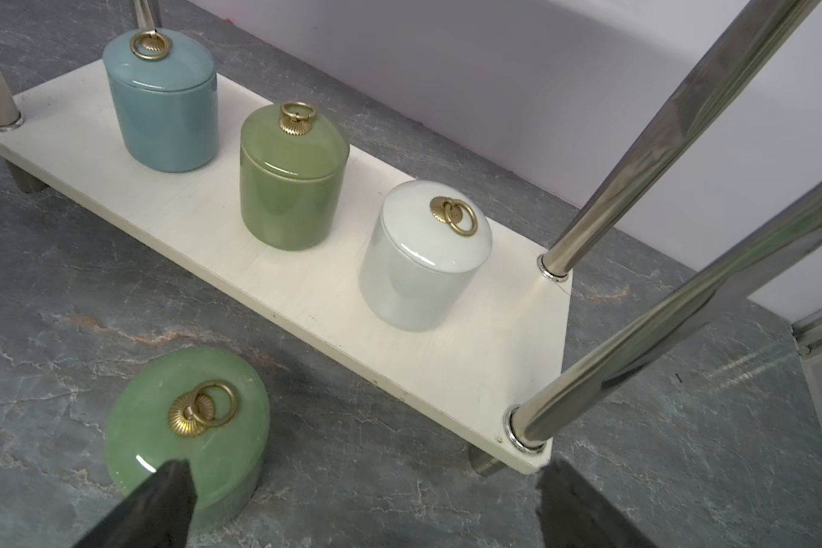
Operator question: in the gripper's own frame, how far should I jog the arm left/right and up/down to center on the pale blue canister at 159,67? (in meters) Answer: The gripper should go 0.143 meters left and 0.073 meters up.
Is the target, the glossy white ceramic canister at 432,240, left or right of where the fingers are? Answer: Right, no doubt.
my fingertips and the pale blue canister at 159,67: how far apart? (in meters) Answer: About 0.290 meters.
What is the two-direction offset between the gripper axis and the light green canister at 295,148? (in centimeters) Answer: You'd move 4.5 centimeters left and 2.9 centimeters up.
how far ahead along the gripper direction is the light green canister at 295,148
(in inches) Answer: The light green canister at 295,148: 8.1 inches.
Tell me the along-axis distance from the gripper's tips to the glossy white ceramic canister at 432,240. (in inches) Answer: 6.3 inches forward.
